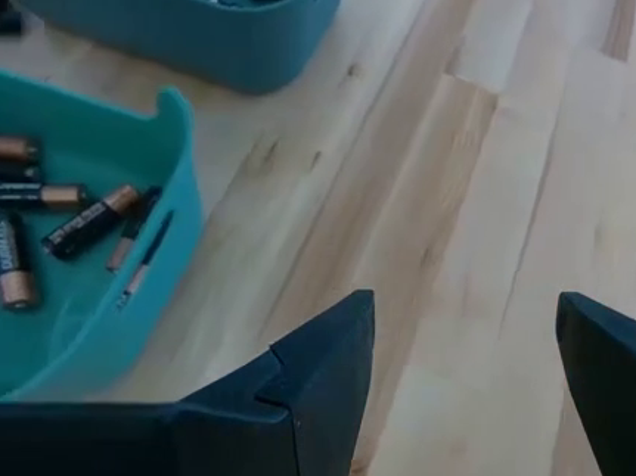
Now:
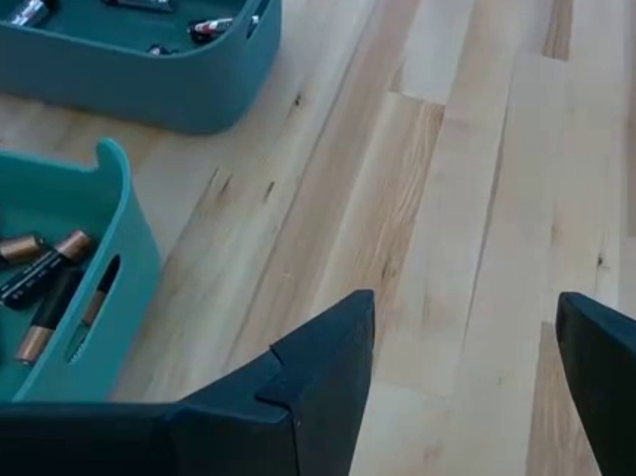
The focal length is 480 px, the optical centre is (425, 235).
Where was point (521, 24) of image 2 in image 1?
[583, 18]
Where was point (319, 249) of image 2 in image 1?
[362, 226]
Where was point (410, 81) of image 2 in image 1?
[466, 65]
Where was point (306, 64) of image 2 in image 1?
[362, 33]
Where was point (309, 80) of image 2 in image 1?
[364, 50]
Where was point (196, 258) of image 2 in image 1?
[238, 220]
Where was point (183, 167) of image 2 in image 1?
[231, 125]
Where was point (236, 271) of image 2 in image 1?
[278, 238]
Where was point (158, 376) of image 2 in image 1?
[193, 333]
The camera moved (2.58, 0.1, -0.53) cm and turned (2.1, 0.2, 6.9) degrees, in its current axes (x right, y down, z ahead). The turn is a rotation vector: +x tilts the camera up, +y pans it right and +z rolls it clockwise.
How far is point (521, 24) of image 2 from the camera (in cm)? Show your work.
In image 1: (583, 18)
Lens distortion: small
Corrected for the turn = (583, 18) rotated by (-2.1, -0.2, -6.9) degrees = (553, 22)
Shift in x = 553 - 521 = 32 px
Pixels from centre = 553 - 425 = 128 px
Depth = (focal length * move right - pixels from centre * move ahead) / shift = (480 * 2.58 - 128 * (-0.53)) / 32 = (1238.4 - (-67.84)) / 32 = 1306.24 / 32 = 40.8 cm
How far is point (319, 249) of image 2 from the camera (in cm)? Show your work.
In image 1: (362, 226)
Lens distortion: small
Corrected for the turn = (362, 226) rotated by (-2.1, -0.2, -6.9) degrees = (361, 251)
Shift in x = 361 - 319 = 42 px
Pixels from centre = 361 - 425 = -64 px
Depth = (focal length * move right - pixels from centre * move ahead) / shift = (480 * 2.58 - (-64) * (-0.53)) / 42 = (1238.4 - 33.92) / 42 = 1204.48 / 42 = 28.7 cm
